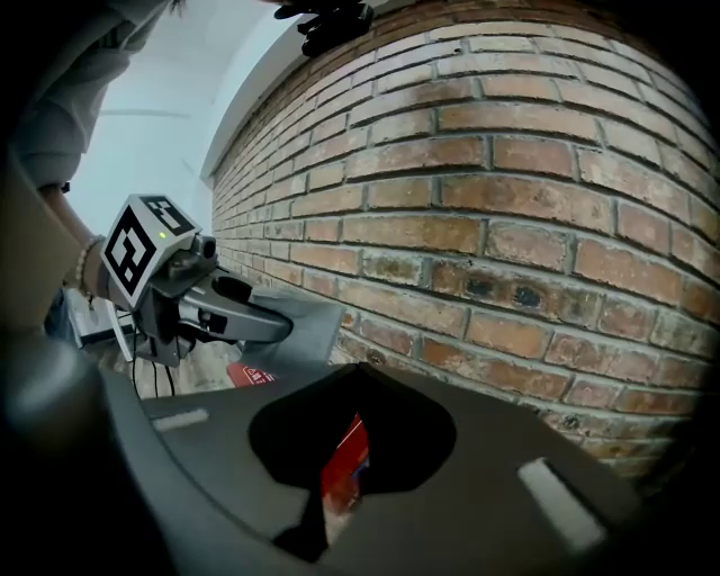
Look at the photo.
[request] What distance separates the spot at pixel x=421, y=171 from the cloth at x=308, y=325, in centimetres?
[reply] Approx. 25.5 centimetres.
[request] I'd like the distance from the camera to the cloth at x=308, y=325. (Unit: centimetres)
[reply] Approx. 16.8 centimetres.
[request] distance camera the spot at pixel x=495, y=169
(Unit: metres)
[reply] Approx. 0.157 metres.
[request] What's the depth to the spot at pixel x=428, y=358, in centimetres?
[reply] Approx. 25.3 centimetres.
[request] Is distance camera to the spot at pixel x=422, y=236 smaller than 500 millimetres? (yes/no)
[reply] Yes.
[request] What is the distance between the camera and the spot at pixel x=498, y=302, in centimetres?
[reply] Approx. 18.3 centimetres.
